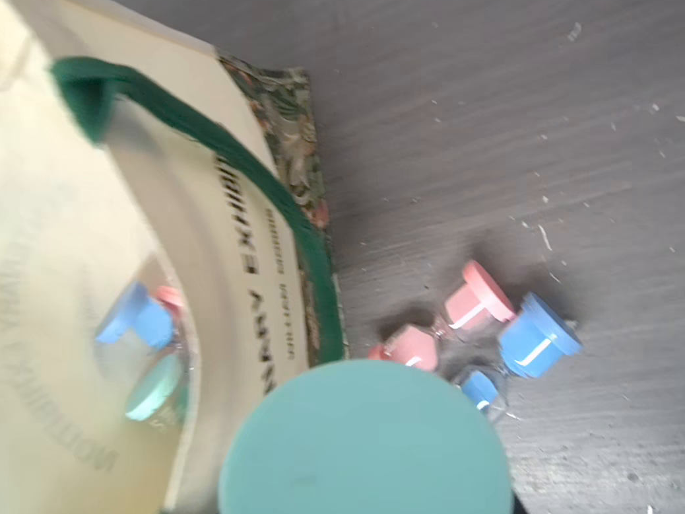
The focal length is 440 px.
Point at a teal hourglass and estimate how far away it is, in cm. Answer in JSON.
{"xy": [365, 487], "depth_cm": 6.3}
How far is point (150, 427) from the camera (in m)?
0.29
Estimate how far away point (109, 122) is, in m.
0.17
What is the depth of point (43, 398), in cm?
27.0
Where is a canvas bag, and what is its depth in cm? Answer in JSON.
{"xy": [41, 222], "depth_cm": 28.8}
